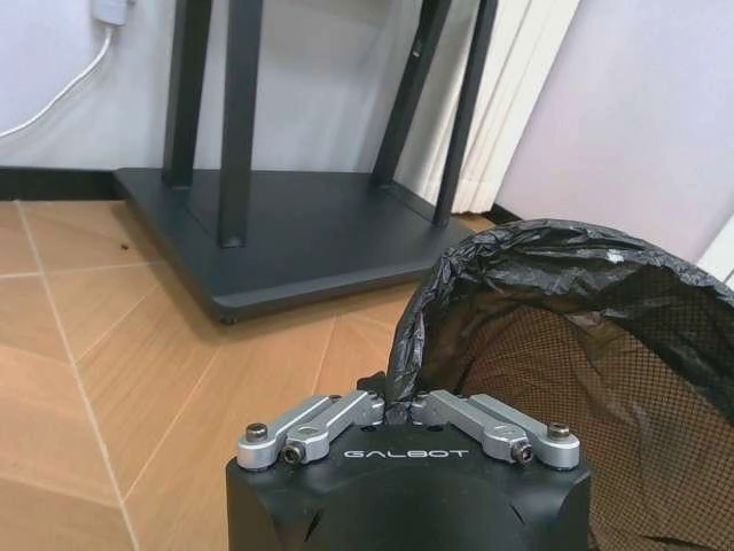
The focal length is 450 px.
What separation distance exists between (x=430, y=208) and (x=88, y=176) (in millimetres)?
731

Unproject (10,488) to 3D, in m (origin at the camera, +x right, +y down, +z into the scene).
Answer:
(-0.317, 0.182, 0.396)

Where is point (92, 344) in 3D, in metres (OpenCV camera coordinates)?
(-0.345, 0.078, 0.559)

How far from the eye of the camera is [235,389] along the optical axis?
1.867 ft

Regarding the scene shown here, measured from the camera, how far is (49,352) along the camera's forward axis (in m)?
0.53

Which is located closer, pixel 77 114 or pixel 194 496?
pixel 194 496

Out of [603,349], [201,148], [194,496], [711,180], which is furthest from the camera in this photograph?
[711,180]

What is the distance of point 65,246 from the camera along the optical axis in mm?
706

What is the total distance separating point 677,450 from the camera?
0.24 meters

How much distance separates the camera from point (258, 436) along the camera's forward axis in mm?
145

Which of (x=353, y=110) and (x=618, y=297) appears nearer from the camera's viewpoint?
(x=618, y=297)

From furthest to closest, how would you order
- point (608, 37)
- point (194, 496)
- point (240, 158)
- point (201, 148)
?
point (608, 37), point (201, 148), point (240, 158), point (194, 496)

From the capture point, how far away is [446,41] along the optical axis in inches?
41.26

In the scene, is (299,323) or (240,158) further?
(299,323)

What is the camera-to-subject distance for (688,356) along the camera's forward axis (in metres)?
0.23

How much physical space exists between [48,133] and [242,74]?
40.2 cm

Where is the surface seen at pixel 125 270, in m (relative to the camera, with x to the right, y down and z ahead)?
(-0.381, -0.019, 0.703)

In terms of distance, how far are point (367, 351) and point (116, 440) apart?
365 mm

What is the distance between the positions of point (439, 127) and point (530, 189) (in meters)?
0.42

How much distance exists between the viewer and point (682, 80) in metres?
1.06

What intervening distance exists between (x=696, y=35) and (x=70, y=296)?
137.3 centimetres

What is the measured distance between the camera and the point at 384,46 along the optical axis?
1063mm

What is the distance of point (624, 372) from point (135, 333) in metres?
0.57
